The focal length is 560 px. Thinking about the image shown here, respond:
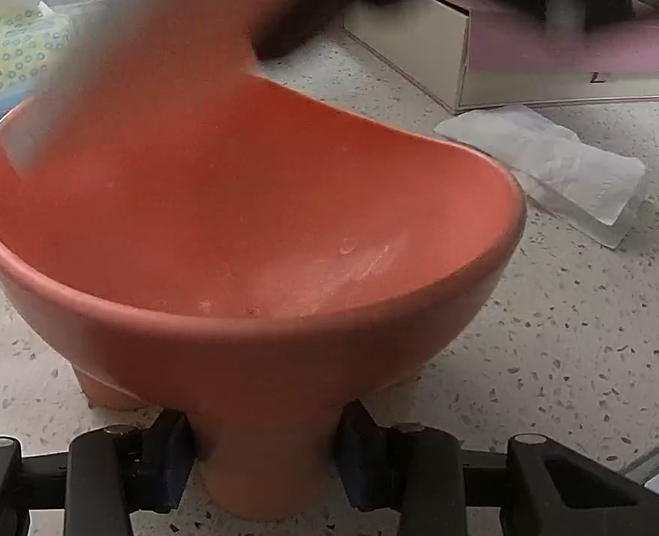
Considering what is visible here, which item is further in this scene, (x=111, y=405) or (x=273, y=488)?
(x=111, y=405)

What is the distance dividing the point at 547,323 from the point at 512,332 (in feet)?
0.055

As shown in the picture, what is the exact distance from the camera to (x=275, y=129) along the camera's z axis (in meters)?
0.185

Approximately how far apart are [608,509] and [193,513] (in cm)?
10.9

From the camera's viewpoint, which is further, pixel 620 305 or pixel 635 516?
pixel 620 305

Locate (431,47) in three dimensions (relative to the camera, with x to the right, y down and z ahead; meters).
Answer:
(0.067, -0.137, 0.330)

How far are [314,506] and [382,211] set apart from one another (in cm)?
9.0

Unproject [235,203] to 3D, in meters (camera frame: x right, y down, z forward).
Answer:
(-0.031, -0.022, 0.186)

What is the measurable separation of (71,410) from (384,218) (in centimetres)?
11.5

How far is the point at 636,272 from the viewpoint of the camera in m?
0.228

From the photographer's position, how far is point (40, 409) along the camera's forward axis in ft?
0.516

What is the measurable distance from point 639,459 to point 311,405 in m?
0.127

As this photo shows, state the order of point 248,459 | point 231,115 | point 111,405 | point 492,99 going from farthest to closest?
point 492,99
point 231,115
point 111,405
point 248,459

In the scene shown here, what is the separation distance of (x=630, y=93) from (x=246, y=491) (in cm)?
40.7

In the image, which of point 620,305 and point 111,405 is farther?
point 620,305

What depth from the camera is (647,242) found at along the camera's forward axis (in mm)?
247

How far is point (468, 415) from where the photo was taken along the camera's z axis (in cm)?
16.9

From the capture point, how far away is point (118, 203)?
0.167 metres

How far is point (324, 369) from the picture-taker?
9.3cm

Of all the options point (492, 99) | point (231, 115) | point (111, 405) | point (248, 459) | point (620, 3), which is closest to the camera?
point (620, 3)

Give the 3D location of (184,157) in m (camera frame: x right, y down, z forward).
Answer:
(-0.049, -0.037, 0.183)

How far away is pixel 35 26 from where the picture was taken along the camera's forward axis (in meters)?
0.313

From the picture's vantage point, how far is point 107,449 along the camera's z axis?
0.085 m
